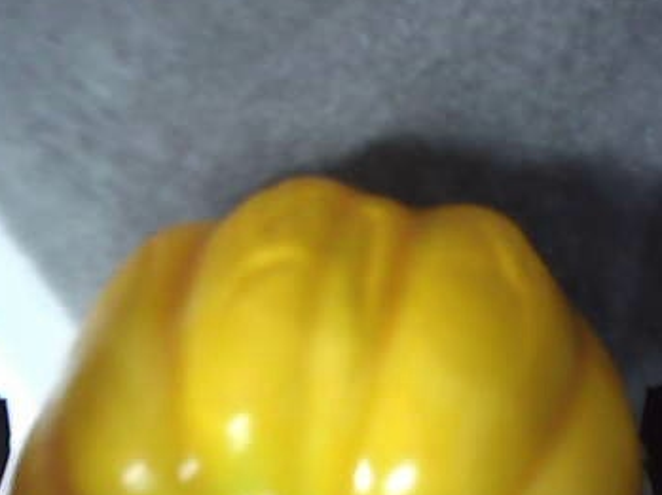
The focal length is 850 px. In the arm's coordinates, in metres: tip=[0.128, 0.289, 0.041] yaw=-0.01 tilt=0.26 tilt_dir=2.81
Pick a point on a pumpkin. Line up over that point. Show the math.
Pumpkin: pixel (338, 425)
Spot straight below the gripper: (331, 418)
Gap right in the picture ≈ 0.009 m
Gap up in the picture ≈ 0.018 m
Picture right, in the arm's axes = (cos(yaw), sin(yaw)) = (cos(-0.01), sin(-0.01)) = (1.000, -0.010)
Picture up, in the arm's axes = (-sin(yaw), cos(yaw)) = (0.010, 1.000)
Move = gap right × picture right + gap up × picture up = 0.009 × (1.000, -0.010) + 0.018 × (0.010, 1.000) = (0.009, 0.018) m
Target = tip + move = (0.128, 0.289) + (0.009, 0.018) = (0.137, 0.307) m
Length of the move = √(0.009² + 0.018²) = 0.02012 m
Lined up before the move (within 0.02 m)? 0.02012 ≥ 0.02, so no
